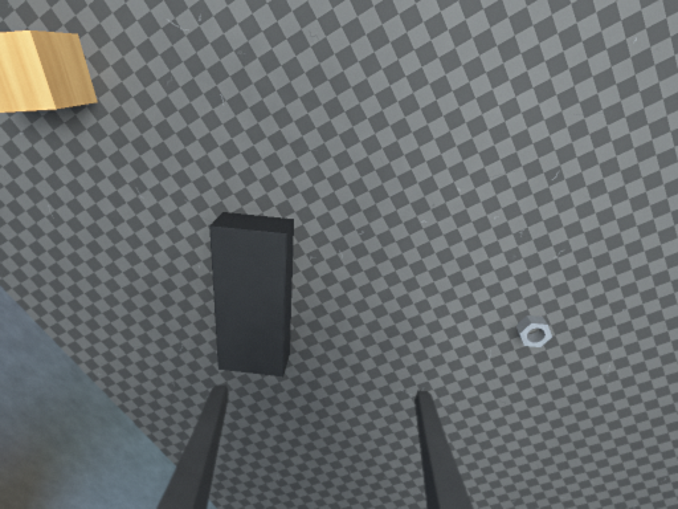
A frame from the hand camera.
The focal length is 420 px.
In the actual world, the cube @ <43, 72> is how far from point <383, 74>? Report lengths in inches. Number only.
5.9
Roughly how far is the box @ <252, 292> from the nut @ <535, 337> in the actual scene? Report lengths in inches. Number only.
6.6
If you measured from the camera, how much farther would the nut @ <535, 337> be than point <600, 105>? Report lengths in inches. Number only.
2.1
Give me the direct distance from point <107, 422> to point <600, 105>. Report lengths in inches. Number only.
64.8
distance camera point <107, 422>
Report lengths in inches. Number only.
55.7
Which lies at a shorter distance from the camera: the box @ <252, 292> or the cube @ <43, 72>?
cube
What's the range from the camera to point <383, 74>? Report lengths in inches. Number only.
7.8
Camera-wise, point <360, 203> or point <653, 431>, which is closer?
point <360, 203>
